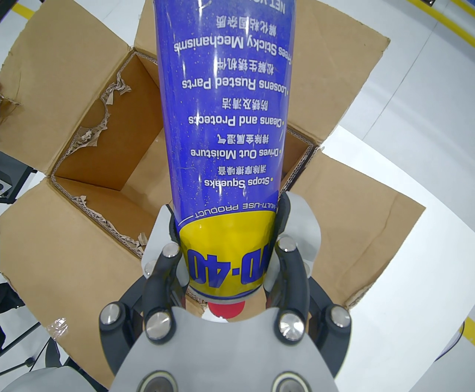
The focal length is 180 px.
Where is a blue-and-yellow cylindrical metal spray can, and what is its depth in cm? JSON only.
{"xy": [226, 112], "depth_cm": 6.8}
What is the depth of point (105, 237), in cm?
22.6
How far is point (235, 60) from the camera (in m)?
0.063
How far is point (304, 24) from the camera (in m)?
0.180
